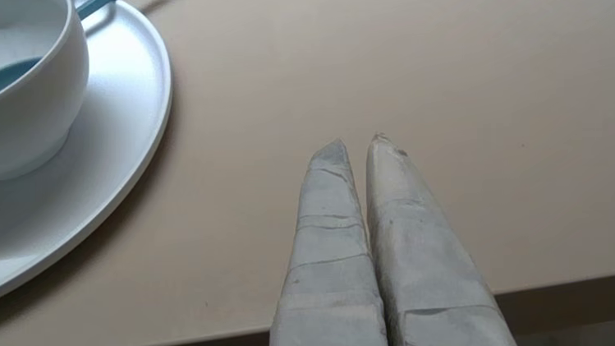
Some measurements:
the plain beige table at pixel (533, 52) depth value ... 10.6in
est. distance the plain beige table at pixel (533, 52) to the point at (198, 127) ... 6.8in
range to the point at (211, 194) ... 8.8in
